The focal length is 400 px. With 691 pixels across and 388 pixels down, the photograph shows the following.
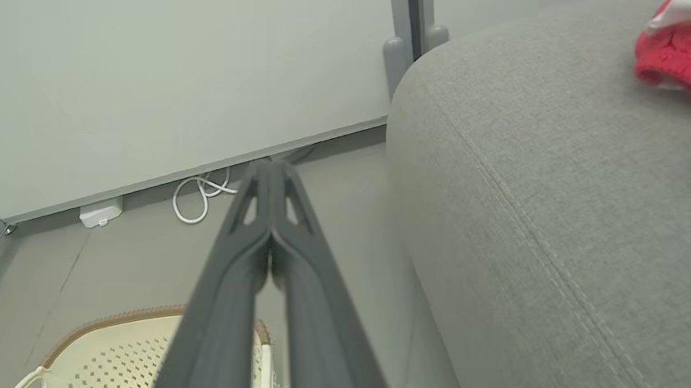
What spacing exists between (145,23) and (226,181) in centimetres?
38.6

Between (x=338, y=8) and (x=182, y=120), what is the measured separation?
1.198 ft

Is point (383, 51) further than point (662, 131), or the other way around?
point (383, 51)

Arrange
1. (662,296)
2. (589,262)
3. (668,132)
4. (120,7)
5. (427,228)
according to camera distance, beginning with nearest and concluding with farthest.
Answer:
(662,296) → (589,262) → (668,132) → (427,228) → (120,7)

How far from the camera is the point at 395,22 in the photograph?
2.338 feet

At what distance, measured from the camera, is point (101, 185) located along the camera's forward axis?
2.640ft

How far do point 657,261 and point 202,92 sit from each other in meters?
0.69

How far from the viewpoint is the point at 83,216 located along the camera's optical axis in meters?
0.85

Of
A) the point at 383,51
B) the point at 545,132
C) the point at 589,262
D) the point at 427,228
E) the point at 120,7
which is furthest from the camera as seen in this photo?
the point at 383,51

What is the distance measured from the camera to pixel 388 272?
26.22 inches

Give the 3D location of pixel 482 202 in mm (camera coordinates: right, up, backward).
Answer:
(94, -5, -302)

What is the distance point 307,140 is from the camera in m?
0.84

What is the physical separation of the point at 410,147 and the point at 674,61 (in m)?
0.21

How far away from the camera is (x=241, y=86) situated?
2.389ft

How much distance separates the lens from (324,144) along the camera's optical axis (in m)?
0.93

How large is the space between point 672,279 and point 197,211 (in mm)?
790

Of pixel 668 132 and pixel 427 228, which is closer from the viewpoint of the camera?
pixel 668 132

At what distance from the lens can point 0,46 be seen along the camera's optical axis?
1.891 ft

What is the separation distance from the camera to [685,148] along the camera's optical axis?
253 mm

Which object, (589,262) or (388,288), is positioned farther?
(388,288)

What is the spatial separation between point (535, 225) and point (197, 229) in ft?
2.25

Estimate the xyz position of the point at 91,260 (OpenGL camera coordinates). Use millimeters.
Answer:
(-531, -144, -781)

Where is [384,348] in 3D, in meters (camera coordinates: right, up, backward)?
(0.049, -0.207, -0.578)
